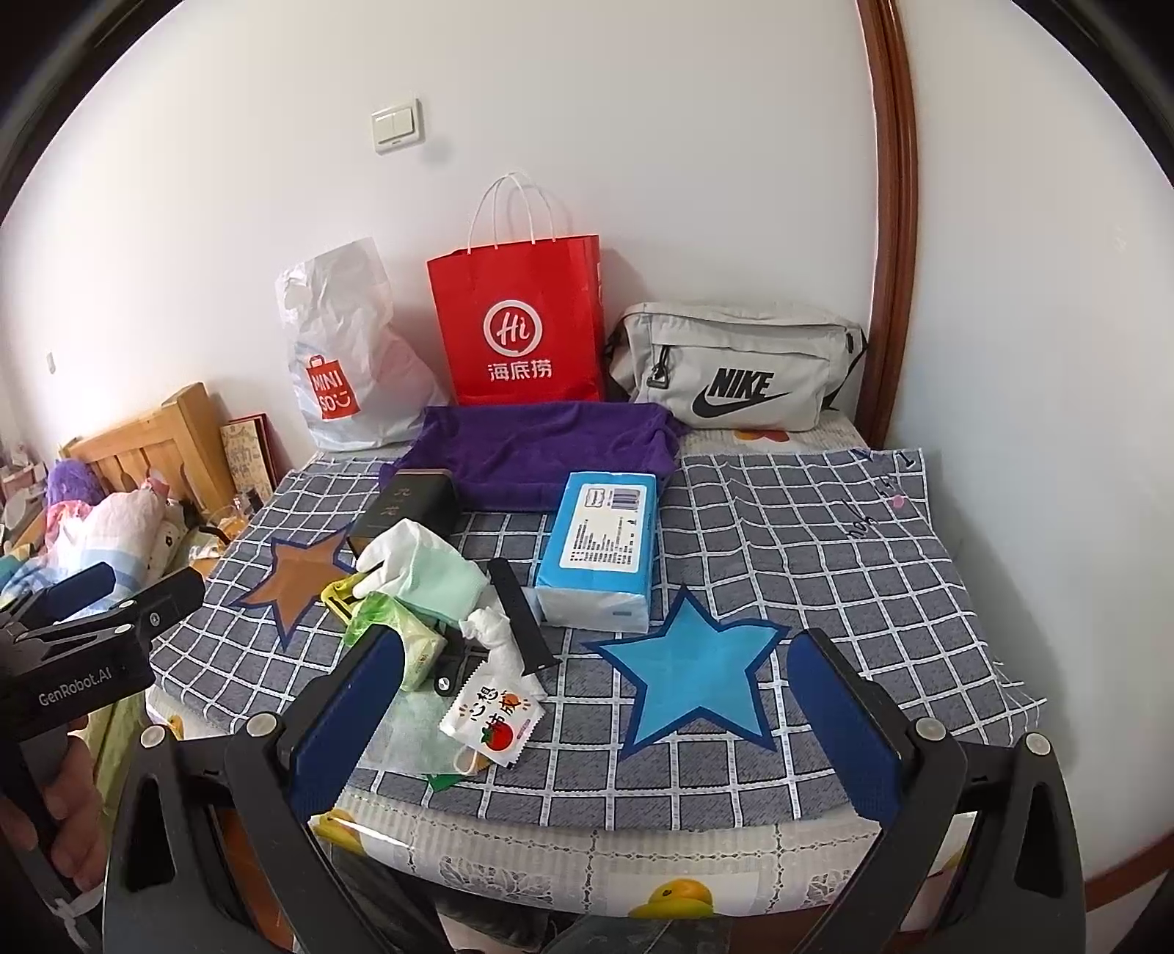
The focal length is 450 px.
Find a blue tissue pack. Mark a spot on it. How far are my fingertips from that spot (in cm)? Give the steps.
Where the fingertips would meet: at (600, 624), depth ~ 12.9 cm
Blue tissue pack: at (593, 581), depth ~ 35.1 cm
Forward = object depth - fingertip depth = 35.1 - 12.9 = 22.2 cm
Right of the fingertips ~ -0.4 cm
Down from the fingertips ~ 2.7 cm
Distance = sqrt(forward**2 + right**2 + down**2) = sqrt(22.2**2 + (-0.4)**2 + 2.7**2) = 22.4 cm
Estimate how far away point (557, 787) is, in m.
0.266
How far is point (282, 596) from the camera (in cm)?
41.4
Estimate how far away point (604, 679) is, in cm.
33.3
